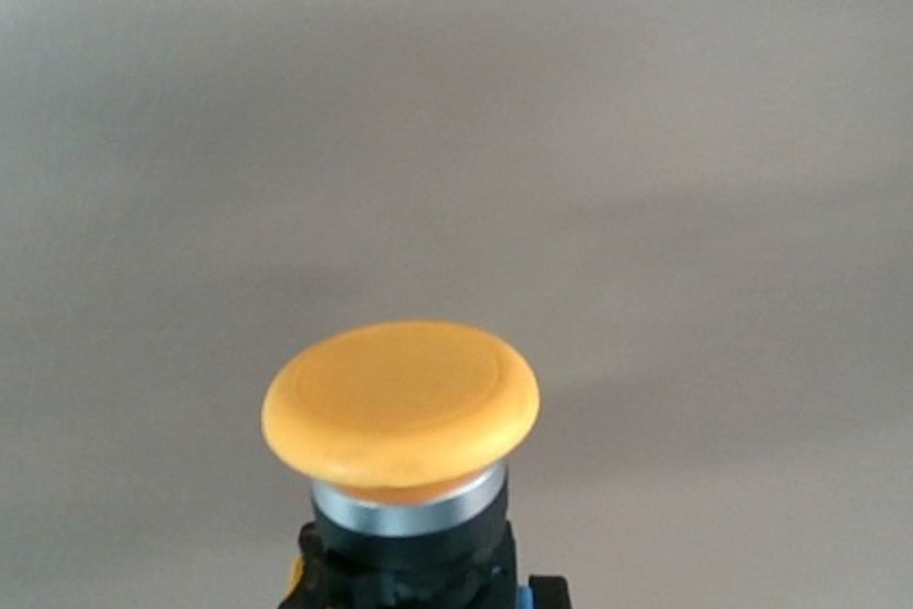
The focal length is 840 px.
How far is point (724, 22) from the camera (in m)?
0.171
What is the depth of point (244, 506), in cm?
23.3
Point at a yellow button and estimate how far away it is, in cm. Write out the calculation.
Location: (391, 411)
Endpoints: (264, 412), (536, 412)
Apparent size = 536 - 264 = 272 px
Real size ≈ 3.8 cm
Distance from the camera = focal length · real size / apparent size = 840 · 3.8 / 272 = 11.7 cm
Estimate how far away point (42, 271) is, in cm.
20.2
